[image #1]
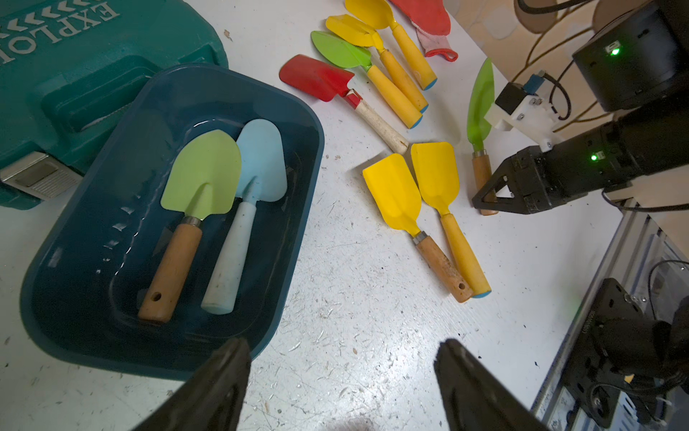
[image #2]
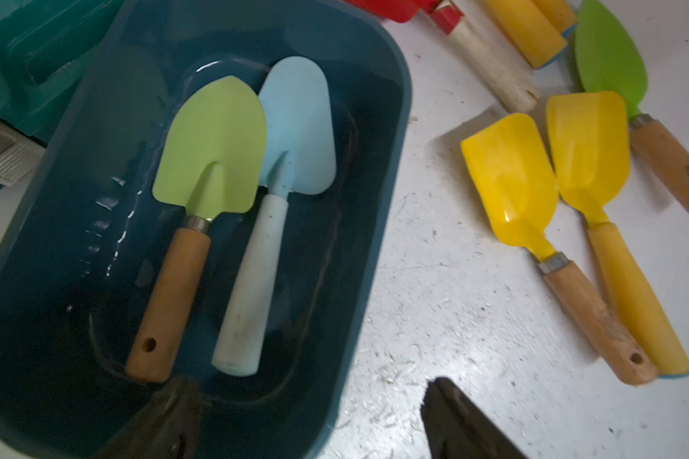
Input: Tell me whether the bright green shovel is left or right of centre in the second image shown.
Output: left
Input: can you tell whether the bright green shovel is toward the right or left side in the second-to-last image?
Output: right
